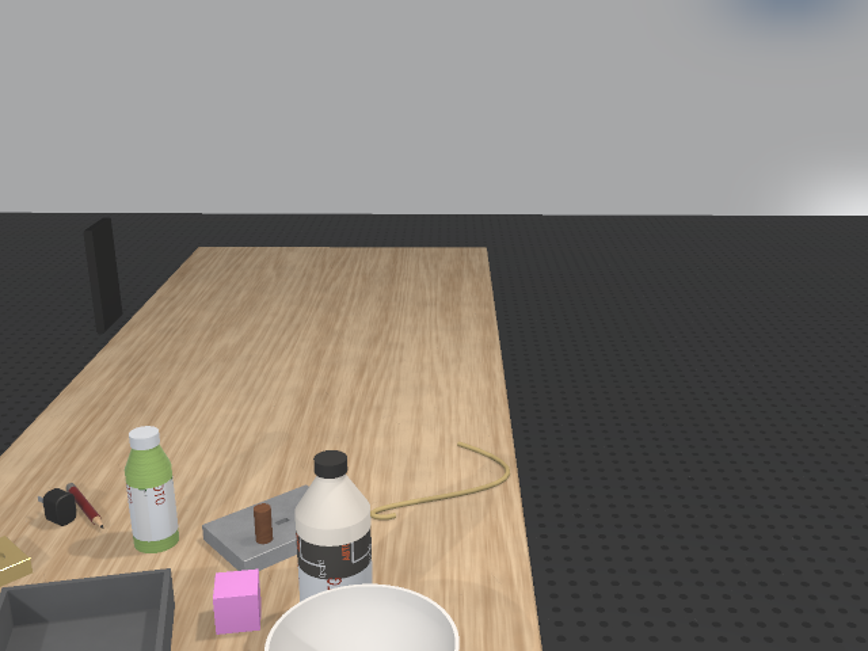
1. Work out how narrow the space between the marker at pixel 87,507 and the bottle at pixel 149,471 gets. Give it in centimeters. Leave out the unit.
4.1
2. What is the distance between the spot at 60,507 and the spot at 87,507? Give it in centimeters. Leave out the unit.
3.4
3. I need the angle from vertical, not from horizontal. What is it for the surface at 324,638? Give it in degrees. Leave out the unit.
35
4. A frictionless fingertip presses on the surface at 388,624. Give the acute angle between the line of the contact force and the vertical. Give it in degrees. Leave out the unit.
56
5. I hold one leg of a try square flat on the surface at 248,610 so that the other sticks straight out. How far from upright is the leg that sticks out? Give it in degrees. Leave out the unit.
90
